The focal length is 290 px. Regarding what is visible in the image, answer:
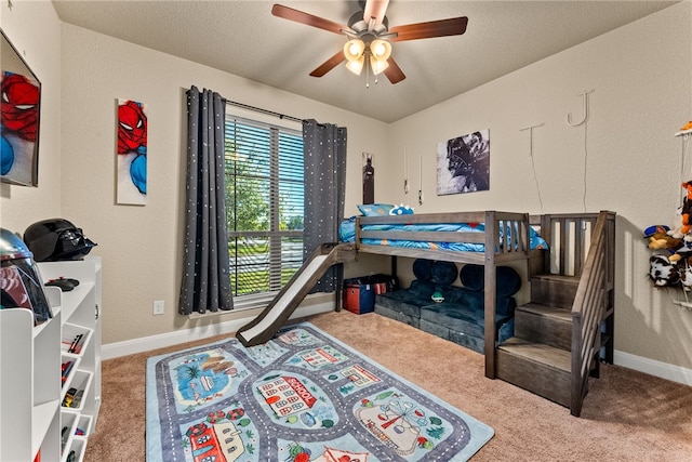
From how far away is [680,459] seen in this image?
4.35ft

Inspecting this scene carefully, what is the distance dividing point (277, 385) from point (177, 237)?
1.59 m

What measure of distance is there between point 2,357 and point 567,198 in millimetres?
3266

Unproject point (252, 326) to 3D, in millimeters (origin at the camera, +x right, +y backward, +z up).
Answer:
(-893, -2803, -908)

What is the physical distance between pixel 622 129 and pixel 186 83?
11.7ft

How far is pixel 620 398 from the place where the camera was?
1.78 meters

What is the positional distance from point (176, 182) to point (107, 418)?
177 cm

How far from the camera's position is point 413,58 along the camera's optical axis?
100 inches

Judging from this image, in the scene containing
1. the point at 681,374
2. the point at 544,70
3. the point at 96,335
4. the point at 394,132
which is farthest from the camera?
the point at 394,132

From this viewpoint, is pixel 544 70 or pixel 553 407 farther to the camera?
pixel 544 70

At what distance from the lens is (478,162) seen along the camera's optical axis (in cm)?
309

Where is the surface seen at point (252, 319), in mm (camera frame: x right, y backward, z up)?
(-971, -3047, -920)

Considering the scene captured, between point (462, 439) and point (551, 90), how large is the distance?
9.11 ft

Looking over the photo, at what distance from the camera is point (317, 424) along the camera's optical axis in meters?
1.54

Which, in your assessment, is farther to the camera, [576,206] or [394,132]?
[394,132]

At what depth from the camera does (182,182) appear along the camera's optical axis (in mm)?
2631

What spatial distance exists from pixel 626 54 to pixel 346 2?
208cm

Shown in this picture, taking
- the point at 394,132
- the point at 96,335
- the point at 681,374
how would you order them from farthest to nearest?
the point at 394,132, the point at 681,374, the point at 96,335

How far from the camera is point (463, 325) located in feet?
8.39

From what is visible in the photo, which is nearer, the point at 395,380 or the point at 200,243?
the point at 395,380

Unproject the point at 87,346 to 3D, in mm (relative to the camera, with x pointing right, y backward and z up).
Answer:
(-1203, -1363, -537)

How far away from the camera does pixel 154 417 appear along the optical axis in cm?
159

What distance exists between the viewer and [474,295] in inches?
117
